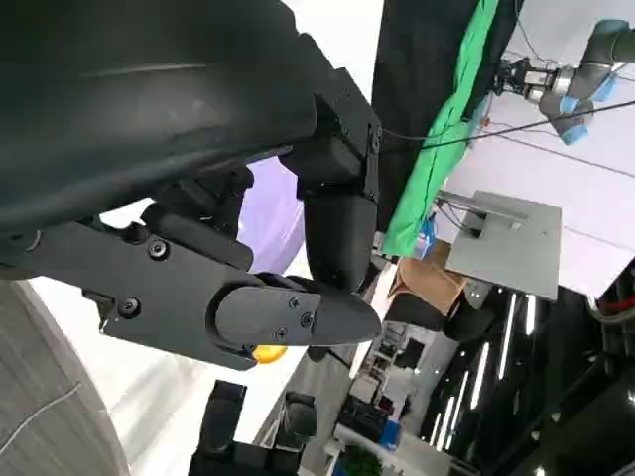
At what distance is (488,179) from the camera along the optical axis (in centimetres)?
216.9

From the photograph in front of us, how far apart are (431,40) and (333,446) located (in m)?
6.08

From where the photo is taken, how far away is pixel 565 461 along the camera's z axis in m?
3.08

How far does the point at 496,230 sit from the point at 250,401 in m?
1.18

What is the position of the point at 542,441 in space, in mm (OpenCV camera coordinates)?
(1999, 1851, 3516)

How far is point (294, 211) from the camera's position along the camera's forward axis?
460mm

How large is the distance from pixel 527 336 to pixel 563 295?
0.89 metres

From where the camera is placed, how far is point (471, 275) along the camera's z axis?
1.28m

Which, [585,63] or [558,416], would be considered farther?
[558,416]

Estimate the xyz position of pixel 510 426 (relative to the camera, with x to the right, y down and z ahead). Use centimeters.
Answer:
(220.1, 220.8, 453.4)

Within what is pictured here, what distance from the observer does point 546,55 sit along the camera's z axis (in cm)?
178.3

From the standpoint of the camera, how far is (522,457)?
377.3 centimetres

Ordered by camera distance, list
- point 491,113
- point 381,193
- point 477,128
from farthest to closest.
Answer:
point 491,113 → point 477,128 → point 381,193

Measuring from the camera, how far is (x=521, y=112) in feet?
6.32

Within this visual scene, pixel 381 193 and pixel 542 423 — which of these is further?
pixel 542 423

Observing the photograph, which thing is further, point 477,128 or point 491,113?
point 491,113

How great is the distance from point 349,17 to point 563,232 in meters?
2.14

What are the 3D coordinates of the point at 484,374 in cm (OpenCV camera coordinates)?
(218.8, 183.1, 524.9)

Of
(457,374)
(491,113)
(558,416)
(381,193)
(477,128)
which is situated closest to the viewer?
(381,193)

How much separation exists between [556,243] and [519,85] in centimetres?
58.5

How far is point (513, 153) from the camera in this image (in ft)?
6.71

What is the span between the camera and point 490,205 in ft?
4.95

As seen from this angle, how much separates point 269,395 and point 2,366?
0.82 meters
